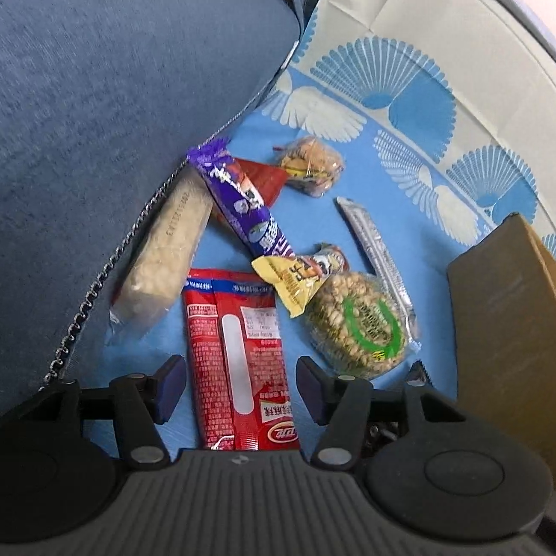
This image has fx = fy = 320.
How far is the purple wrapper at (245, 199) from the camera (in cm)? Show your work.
Actual size ≈ 2.7 cm
Opposite edges: (222, 213), (258, 192)
Size in pixels = √((258 - 222)² + (213 - 192)²) = 42 px
Distance from the camera = focal length × actual size / size in pixels = 320 × 2.7 / 42 = 20.6 cm
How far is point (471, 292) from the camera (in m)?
0.296
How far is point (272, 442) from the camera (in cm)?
16.1
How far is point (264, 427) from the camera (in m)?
0.164
